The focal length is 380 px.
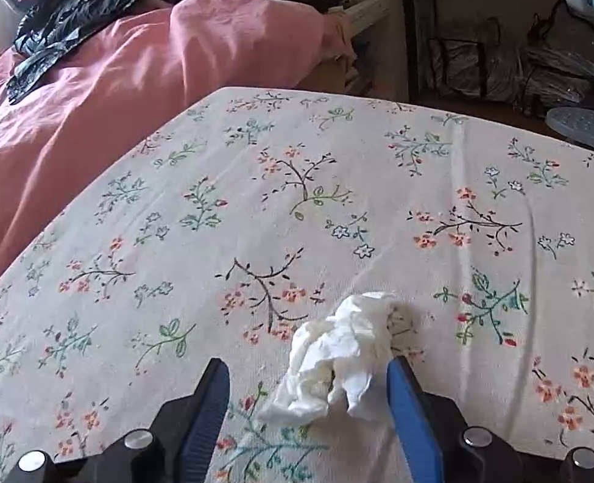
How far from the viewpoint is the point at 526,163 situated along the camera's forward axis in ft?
0.668

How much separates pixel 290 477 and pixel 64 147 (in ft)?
1.080

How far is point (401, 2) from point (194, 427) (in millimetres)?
1190

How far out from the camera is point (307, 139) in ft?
0.856

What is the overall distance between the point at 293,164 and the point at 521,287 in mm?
156

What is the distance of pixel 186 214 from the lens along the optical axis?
227 mm

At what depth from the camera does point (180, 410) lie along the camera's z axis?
8.7 cm

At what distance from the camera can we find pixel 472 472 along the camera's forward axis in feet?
0.208

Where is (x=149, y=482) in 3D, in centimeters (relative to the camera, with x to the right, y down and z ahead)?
(-3.2, 5.0, 6.3)

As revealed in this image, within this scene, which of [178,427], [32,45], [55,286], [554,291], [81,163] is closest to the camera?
[178,427]

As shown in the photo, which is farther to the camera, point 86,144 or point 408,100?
point 408,100

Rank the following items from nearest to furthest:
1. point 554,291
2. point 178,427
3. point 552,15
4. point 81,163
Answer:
point 178,427 → point 554,291 → point 81,163 → point 552,15

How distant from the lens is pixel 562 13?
0.889 m

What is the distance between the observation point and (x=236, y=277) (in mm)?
183

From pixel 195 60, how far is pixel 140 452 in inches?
16.76

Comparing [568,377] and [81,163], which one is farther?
[81,163]

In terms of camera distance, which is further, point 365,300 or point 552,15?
point 552,15

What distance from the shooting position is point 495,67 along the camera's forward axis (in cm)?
101.5

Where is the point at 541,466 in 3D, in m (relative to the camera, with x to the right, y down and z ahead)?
(0.057, 0.051, 0.062)

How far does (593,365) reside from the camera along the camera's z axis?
112 millimetres

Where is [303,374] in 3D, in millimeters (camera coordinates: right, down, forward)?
(2, 47, 128)

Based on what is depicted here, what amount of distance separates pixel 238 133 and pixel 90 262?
14.8 centimetres

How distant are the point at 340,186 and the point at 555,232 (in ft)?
0.409
